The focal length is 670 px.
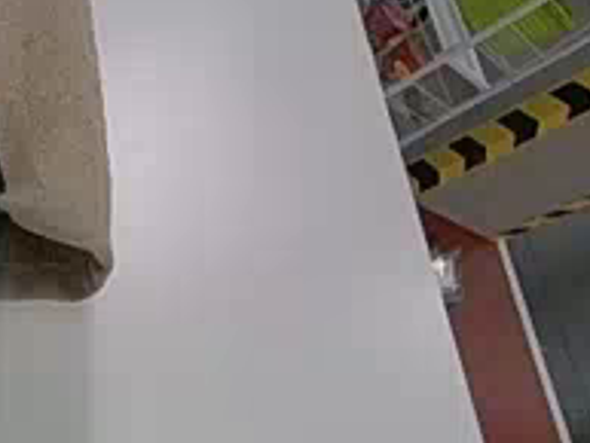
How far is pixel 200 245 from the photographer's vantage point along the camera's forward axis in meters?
0.38

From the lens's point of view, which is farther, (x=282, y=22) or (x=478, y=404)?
(x=478, y=404)

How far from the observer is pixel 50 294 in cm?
28.3

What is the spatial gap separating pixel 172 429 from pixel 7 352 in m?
0.09

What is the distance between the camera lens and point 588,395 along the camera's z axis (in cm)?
327.2

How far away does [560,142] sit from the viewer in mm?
2402

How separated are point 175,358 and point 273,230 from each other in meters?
0.13

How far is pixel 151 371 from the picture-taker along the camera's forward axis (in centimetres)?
31.3

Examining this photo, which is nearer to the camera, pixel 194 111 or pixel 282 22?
pixel 194 111

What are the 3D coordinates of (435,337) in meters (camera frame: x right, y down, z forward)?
(0.110, 0.092, 0.545)

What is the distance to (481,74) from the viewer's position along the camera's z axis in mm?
2236

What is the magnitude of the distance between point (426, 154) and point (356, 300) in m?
2.06

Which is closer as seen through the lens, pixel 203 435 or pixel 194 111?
pixel 203 435

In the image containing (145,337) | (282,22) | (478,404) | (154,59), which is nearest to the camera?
(145,337)

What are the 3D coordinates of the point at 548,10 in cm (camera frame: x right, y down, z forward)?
(61.7, -52.0, 168.1)

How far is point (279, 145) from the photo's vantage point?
490 mm

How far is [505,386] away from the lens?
2612 millimetres

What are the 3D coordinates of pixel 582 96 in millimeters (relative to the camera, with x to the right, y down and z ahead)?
(908, -402, 2202)

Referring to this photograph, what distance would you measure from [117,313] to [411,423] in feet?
0.80

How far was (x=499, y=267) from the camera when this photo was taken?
3.08m

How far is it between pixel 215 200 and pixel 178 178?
1.17 inches

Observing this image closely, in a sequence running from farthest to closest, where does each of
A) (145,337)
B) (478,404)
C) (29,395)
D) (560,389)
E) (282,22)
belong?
(560,389) → (478,404) → (282,22) → (145,337) → (29,395)

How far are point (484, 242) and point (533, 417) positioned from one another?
2.530 feet
